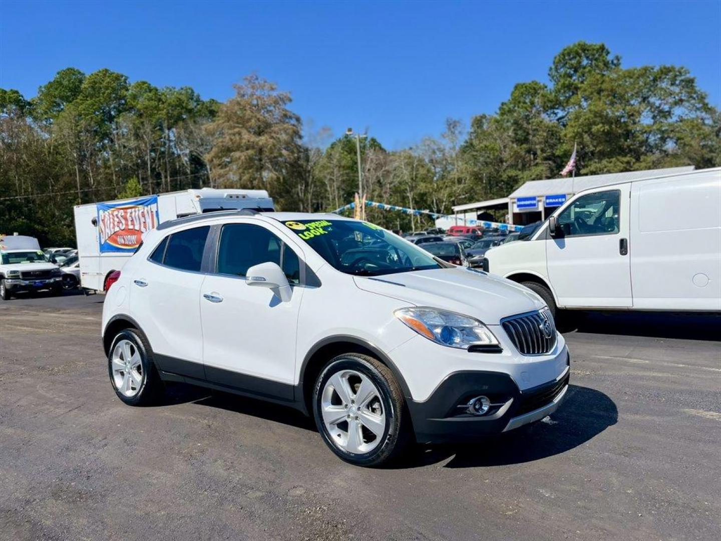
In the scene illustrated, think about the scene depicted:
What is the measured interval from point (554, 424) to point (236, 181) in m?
45.8

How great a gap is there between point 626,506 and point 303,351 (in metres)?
2.20

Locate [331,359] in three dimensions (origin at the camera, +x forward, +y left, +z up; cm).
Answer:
(399, 20, -61)

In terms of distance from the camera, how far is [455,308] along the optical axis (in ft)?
12.1

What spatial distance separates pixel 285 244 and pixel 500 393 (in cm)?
196

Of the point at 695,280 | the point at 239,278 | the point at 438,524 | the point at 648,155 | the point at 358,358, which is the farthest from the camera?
the point at 648,155

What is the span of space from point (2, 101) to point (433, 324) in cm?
8419

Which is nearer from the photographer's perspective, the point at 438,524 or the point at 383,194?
the point at 438,524

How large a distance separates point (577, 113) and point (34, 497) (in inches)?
2387

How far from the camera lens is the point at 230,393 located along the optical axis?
5289 mm

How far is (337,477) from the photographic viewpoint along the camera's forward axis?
383 centimetres

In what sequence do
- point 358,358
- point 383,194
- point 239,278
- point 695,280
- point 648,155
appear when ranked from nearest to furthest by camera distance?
point 358,358, point 239,278, point 695,280, point 648,155, point 383,194

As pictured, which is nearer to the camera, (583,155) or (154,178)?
(583,155)

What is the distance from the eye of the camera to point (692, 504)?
328 cm

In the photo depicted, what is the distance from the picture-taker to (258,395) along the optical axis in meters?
4.49

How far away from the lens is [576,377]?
6.04 meters

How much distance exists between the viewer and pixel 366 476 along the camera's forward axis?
382cm

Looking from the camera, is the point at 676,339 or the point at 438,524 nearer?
the point at 438,524

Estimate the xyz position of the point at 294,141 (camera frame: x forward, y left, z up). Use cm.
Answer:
(4947, 559, 1100)

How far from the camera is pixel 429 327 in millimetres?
3619

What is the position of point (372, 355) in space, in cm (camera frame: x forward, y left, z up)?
(382, -8, -56)

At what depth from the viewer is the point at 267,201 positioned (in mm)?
15516

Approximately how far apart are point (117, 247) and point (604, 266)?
1292 centimetres
